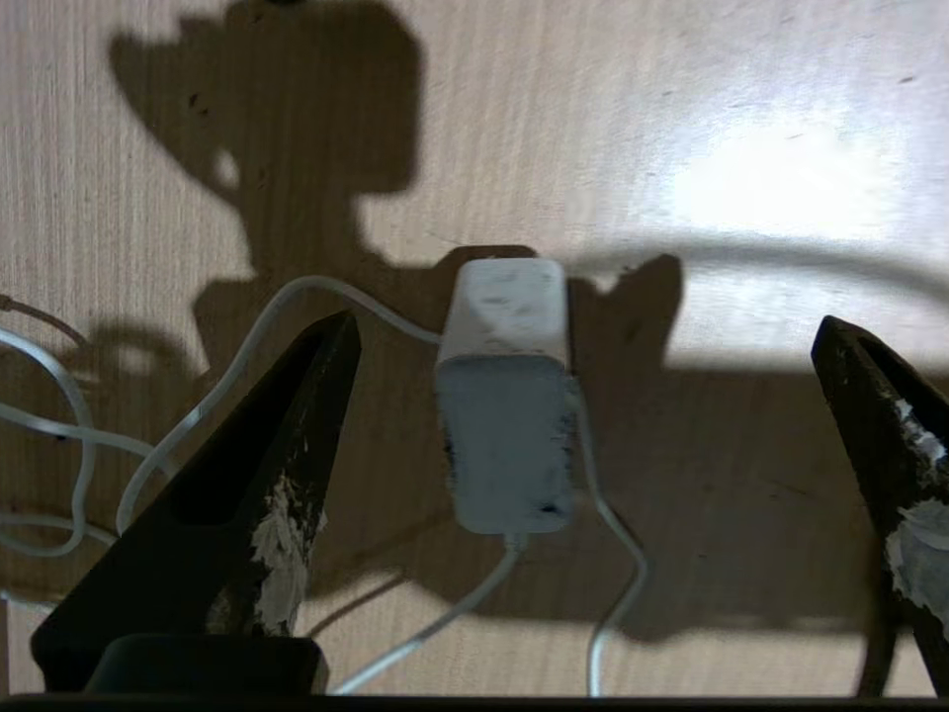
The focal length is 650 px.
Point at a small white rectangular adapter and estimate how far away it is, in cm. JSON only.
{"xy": [504, 339], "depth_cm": 13.6}
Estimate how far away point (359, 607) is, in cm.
22.3
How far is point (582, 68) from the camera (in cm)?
17.4
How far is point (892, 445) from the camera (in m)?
0.096
